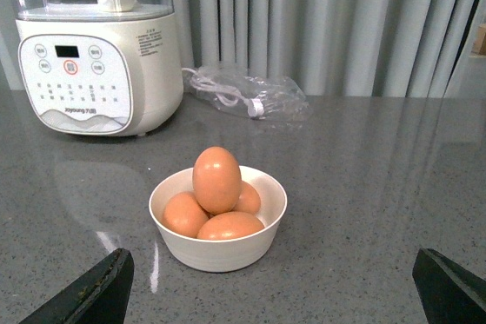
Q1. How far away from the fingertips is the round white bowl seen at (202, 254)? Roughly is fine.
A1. 18cm.

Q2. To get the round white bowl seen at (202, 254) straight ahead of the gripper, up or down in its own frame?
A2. Down.

